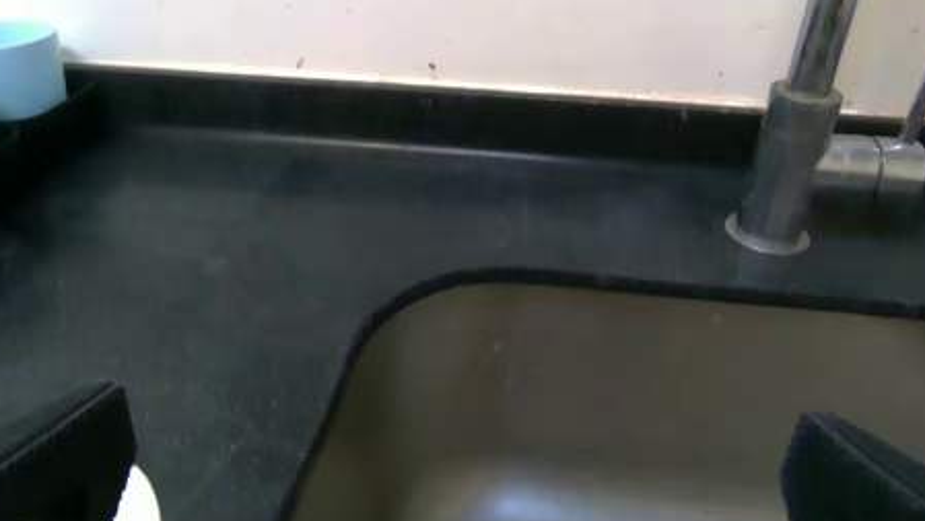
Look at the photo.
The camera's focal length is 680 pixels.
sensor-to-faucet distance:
0.369 metres
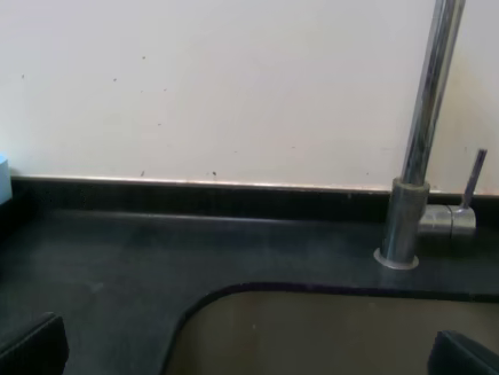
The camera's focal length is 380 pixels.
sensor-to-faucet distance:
0.391 metres
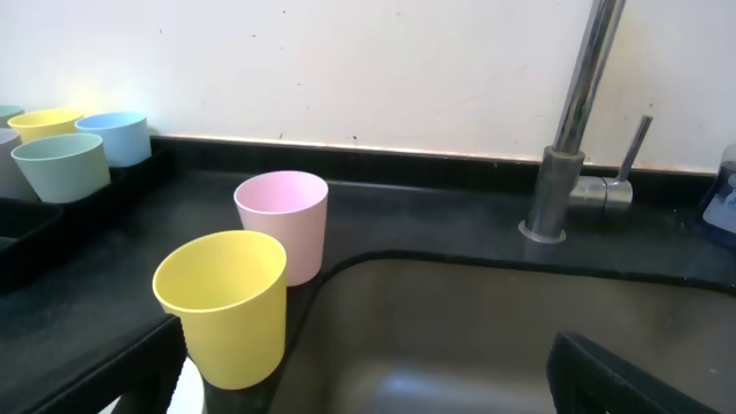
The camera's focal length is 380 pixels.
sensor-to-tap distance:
0.368 metres
